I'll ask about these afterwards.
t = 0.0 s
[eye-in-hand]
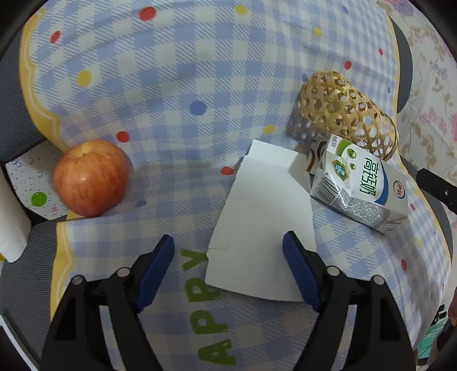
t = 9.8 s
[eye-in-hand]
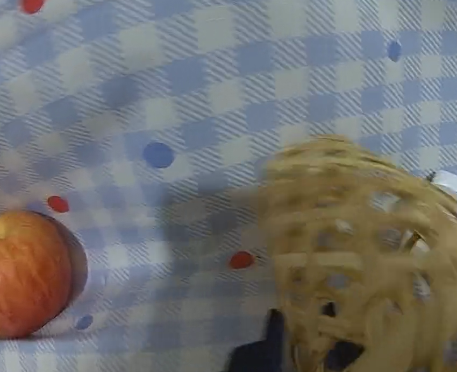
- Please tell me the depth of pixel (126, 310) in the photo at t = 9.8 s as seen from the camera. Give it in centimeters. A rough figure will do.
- 17 centimeters
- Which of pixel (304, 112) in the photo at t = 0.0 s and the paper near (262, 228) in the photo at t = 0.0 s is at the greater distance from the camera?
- pixel (304, 112) in the photo at t = 0.0 s
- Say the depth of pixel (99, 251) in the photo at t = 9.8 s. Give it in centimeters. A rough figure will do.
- 21 centimeters
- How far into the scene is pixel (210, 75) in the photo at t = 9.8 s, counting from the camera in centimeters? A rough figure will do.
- 14 centimeters
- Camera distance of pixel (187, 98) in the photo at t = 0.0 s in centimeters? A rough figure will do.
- 14 centimeters
